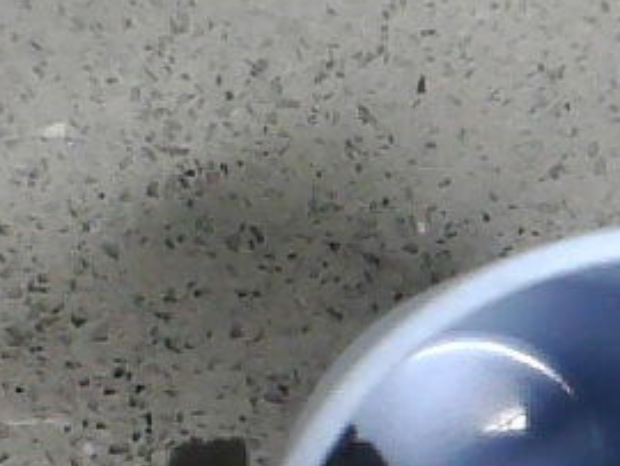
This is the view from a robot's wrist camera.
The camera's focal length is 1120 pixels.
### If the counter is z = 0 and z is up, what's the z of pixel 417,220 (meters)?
0.000

